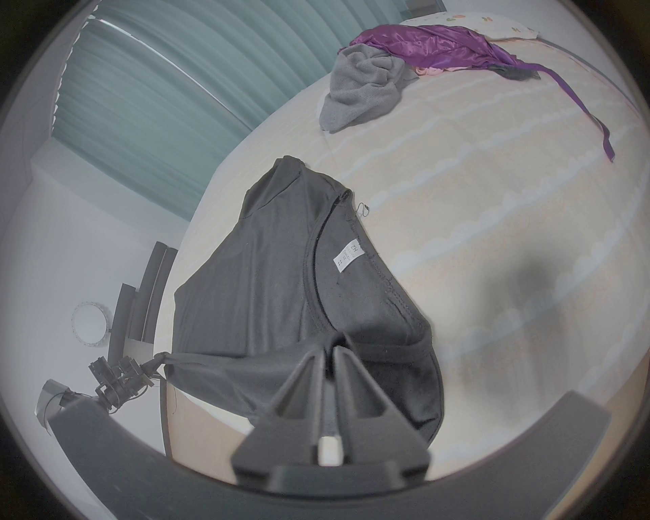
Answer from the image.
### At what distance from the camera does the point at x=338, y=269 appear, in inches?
Around 7.0in.

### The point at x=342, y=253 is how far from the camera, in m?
0.180m.

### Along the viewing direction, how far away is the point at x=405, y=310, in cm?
Roughly 12.5cm.

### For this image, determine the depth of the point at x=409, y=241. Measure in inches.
Estimated at 5.8in.

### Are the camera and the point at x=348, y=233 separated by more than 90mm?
yes

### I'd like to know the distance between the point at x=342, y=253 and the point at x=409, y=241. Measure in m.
Roughly 0.067m in a straight line.

